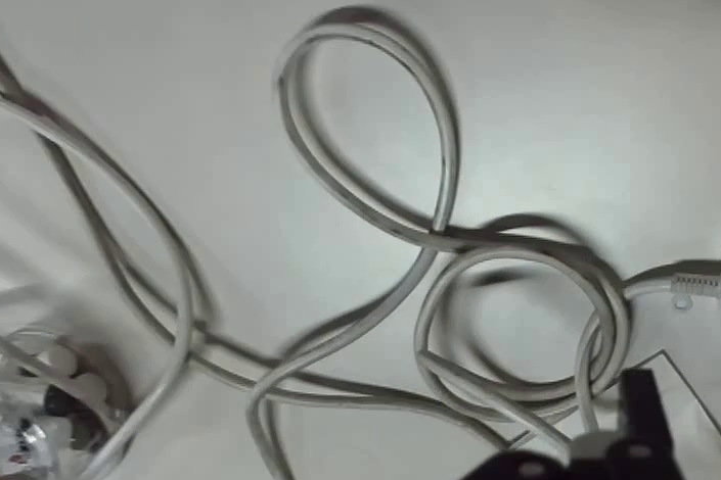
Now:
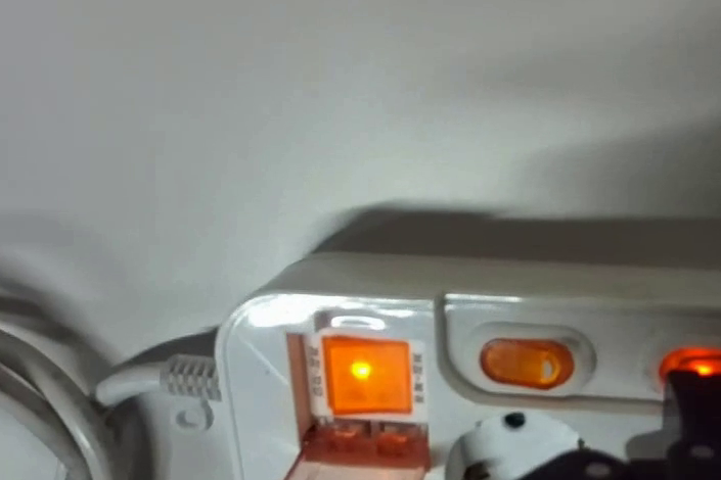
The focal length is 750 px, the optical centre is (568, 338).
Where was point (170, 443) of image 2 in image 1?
[642, 321]
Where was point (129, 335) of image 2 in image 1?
[635, 264]
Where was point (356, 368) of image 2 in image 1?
out of view
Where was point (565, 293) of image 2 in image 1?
out of view
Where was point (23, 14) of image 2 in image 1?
[627, 108]
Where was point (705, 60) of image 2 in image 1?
out of view
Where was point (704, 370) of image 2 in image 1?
out of view
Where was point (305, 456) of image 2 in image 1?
out of view
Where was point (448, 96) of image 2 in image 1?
out of view
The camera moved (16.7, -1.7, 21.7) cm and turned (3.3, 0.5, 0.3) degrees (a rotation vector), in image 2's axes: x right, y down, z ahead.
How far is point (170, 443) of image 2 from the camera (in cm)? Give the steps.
Match in image 1: (642, 321)
Lens distortion: small
With the camera's turn undone = (642, 321) rotated by (-3.3, -0.5, -0.3) degrees = (635, 364)
Shift in x = 635 − 170 = 465 px
Pixels from centre = 635 − 568 = 67 px
Depth = (focal length × move right − pixels from centre × move ahead) ÷ shift = (750 × 16.7 − 67 × 21.7) ÷ 465 = (12525 − 1453.9) ÷ 465 = 11071.1 ÷ 465 = 23.8 cm
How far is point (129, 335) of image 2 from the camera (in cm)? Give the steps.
Match in image 1: (635, 264)
Lens distortion: small
With the camera's turn undone = (635, 264) rotated by (-3.3, -0.5, -0.3) degrees = (628, 307)
Shift in x = 628 − 129 = 499 px
Pixels from centre = 628 − 568 = 60 px
Depth = (focal length × move right − pixels from centre × move ahead) ÷ shift = (750 × 16.7 − 60 × 21.7) ÷ 499 = (12525 − 1302) ÷ 499 = 11223 ÷ 499 = 22.5 cm
